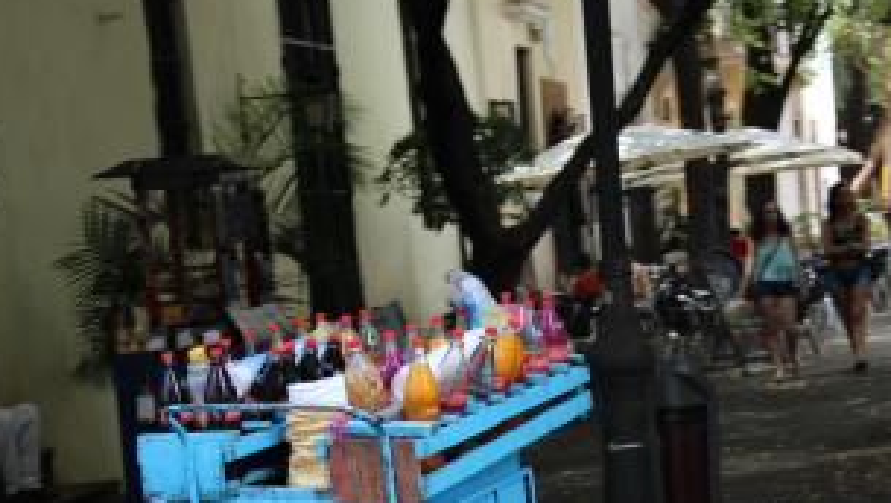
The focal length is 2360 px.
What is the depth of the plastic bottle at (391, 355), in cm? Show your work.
Edge pixels: (384, 329), (391, 389)
Actual span ≈ 17.8 cm
Apparent span = √((391 - 384)² + (389 - 329)²) = 60 px
Depth = focal length · actual span / apparent span = 2360 · 17.8 / 60 = 700.1 cm
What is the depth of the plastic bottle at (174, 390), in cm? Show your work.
Edge pixels: (166, 349), (171, 424)
Actual span ≈ 23.1 cm
Apparent span = √((171 - 166)² + (424 - 349)²) = 75 px
Depth = focal length · actual span / apparent span = 2360 · 23.1 / 75 = 726.9 cm
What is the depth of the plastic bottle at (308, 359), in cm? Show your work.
Edge pixels: (309, 330), (302, 383)
Actual span ≈ 16.6 cm
Apparent span = √((309 - 302)² + (383 - 330)²) = 53 px
Depth = focal length · actual span / apparent span = 2360 · 16.6 / 53 = 739.2 cm
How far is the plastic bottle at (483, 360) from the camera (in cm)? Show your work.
Edge pixels: (482, 331), (480, 399)
Actual span ≈ 21.2 cm
Apparent span = √((482 - 480)² + (399 - 331)²) = 68 px
Depth = focal length · actual span / apparent span = 2360 · 21.2 / 68 = 735.8 cm
